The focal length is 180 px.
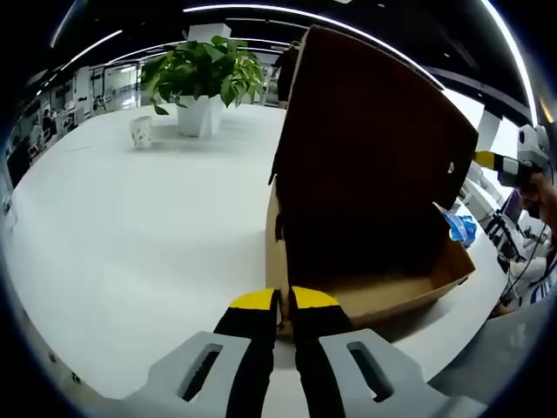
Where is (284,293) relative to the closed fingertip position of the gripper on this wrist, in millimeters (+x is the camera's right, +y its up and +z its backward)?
(2, -2, 20)

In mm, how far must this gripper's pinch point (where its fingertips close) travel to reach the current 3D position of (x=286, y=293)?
24

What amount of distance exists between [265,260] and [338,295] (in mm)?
96

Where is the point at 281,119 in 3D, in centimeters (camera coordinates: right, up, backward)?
(-1.6, 39.0, -75.2)

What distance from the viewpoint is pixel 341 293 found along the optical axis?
0.189 m

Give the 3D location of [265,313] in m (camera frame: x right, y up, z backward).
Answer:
(-0.010, -0.051, -0.079)

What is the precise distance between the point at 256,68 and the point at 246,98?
2.588 metres

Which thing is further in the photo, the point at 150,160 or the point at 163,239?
the point at 150,160

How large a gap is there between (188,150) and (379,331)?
523 mm

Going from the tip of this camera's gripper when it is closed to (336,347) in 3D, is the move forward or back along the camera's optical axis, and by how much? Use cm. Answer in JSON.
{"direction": "back", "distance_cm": 7.3}

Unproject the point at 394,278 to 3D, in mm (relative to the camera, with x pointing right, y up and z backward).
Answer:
(152, -97, -209)

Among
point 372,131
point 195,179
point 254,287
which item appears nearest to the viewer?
point 372,131

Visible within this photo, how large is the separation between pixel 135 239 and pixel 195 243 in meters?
0.098

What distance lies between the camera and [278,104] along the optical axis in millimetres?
2642

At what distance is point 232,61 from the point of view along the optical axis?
350 millimetres

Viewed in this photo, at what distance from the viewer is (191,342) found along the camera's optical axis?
0.049 meters

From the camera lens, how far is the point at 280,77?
7.226ft

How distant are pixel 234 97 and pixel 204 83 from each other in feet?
0.305

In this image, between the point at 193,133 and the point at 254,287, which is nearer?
the point at 254,287

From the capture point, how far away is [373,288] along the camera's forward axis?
19.4 centimetres

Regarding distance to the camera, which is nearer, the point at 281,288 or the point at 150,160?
the point at 281,288

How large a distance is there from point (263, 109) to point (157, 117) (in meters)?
0.547

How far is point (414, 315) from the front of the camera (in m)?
0.184

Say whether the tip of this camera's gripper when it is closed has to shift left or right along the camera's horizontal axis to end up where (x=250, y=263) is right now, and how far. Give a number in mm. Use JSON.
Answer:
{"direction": "left", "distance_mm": 40}

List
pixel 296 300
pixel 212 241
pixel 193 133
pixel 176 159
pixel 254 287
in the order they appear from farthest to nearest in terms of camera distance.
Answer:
pixel 193 133, pixel 176 159, pixel 212 241, pixel 254 287, pixel 296 300

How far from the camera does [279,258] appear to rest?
122 mm

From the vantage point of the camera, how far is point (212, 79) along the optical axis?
1.118 ft
